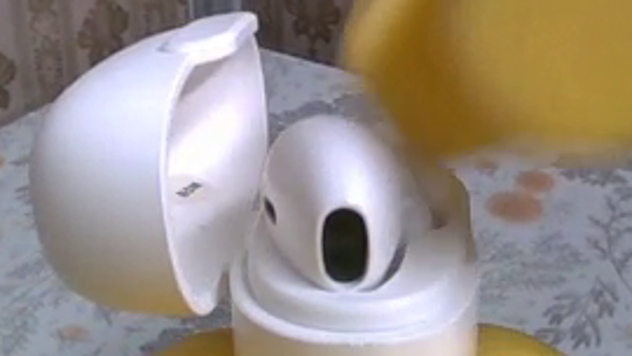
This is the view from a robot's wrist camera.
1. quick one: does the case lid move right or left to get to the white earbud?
right
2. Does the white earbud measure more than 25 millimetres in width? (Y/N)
N
